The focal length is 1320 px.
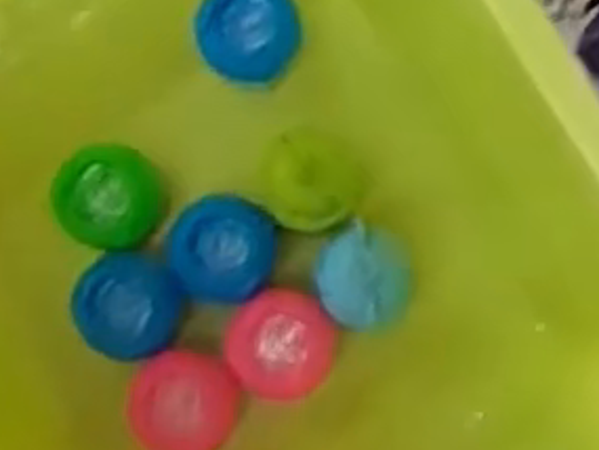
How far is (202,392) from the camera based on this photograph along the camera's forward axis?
2.720 ft

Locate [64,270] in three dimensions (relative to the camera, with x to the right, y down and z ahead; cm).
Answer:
(-15.0, 2.9, 84.1)

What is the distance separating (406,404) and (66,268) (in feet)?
0.764

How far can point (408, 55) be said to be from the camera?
0.884 metres

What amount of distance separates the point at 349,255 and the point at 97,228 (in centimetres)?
16.7

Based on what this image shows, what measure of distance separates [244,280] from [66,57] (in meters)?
0.176

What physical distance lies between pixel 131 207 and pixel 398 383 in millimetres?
201

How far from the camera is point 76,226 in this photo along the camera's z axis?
0.833 metres

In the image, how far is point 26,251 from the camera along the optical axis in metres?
0.834

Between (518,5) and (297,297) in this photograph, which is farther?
(297,297)

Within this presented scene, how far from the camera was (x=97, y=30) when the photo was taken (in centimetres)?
82.7

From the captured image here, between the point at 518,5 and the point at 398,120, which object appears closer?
the point at 518,5

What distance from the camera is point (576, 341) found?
82.3cm

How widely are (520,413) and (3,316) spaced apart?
0.329m

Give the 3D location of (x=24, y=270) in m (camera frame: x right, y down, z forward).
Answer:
(-0.173, 0.029, 0.832)

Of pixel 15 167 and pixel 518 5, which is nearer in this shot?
pixel 518 5

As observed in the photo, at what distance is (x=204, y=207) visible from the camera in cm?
82.0

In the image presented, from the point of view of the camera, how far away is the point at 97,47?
83.1 cm

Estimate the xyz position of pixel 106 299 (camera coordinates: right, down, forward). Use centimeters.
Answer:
(-12.0, 4.7, 82.2)

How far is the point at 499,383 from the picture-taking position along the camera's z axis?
0.825m

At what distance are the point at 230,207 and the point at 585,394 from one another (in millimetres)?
249
